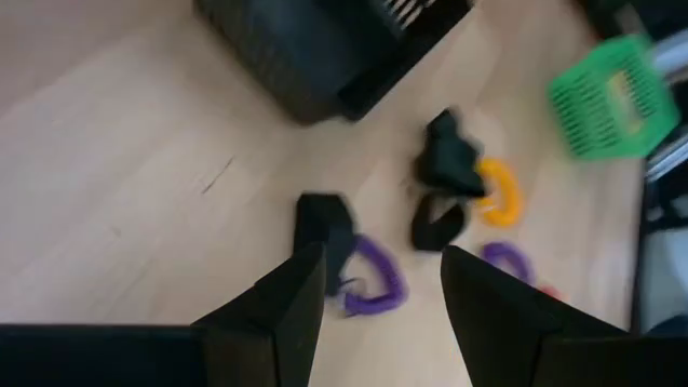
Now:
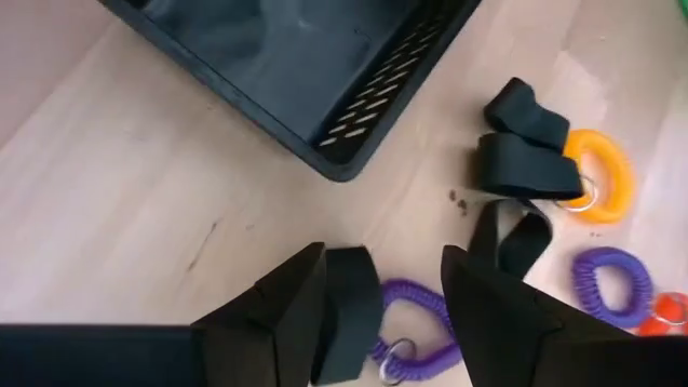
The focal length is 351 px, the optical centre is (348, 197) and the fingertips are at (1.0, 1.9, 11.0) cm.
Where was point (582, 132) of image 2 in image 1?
[490, 159]
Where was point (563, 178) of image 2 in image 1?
[477, 183]
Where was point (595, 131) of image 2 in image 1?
[498, 160]
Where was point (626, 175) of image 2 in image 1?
[517, 195]
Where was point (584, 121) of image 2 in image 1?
[491, 154]
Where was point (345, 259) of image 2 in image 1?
[325, 202]
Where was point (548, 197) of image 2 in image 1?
[466, 192]
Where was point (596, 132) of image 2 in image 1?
[499, 161]
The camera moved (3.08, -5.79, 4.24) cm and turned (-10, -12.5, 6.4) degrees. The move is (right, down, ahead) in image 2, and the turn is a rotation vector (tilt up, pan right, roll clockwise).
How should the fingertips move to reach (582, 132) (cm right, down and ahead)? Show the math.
Same point in image 1: (490, 159)
Lens distortion: small
Without the rotation = (490, 159) rotated by (10, 12.5, -6.4) degrees = (588, 63)
Disparity in y = 63 - 132 = -69 px
Pixels from centre = 63 - 197 = -134 px
Depth = (focal length * move down - pixels from centre * move ahead) / disparity = (351 * (-5.79) - (-134) * 4.24) / (-69) = (-2032.29 - (-568.16)) / (-69) = -1464.13 / (-69) = 21.2 cm
Right of the camera ≈ 14.3 cm
Down from the camera ≈ -4.0 cm
From the fingertips = (right, down, depth) - fingertips = (14.3, -4.0, 21.2) - (1.0, 1.9, 11.0) = (13.3, -5.9, 10.2) cm
Between the fingers? no
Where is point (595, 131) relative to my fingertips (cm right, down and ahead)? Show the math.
Same point in image 1: (498, 160)
Lens distortion: small
Without the rotation = (498, 160) rotated by (10, 12.5, -6.4) degrees = (599, 62)
Disparity in y = 62 - 131 = -69 px
Pixels from centre = 62 - 197 = -135 px
Depth = (focal length * move down - pixels from centre * move ahead) / disparity = (351 * (-5.79) - (-135) * 4.24) / (-69) = (-2032.29 - (-572.4)) / (-69) = -1459.89 / (-69) = 21.2 cm
Right of the camera ≈ 15.1 cm
Down from the camera ≈ -4.1 cm
From the fingertips = (right, down, depth) - fingertips = (15.1, -4.1, 21.2) - (1.0, 1.9, 11.0) = (14.1, -6.0, 10.2) cm
Between the fingers? no
